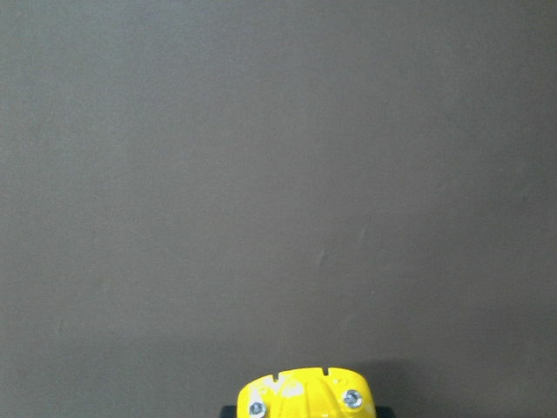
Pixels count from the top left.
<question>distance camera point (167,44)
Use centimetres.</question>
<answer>18.3</answer>
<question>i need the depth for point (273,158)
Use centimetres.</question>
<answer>18.2</answer>
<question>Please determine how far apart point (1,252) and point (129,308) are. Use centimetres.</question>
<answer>6.5</answer>
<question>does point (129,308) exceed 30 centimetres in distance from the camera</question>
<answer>No</answer>
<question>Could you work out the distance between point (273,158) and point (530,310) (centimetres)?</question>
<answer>13.3</answer>
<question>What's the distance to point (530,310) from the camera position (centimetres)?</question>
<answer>17.9</answer>
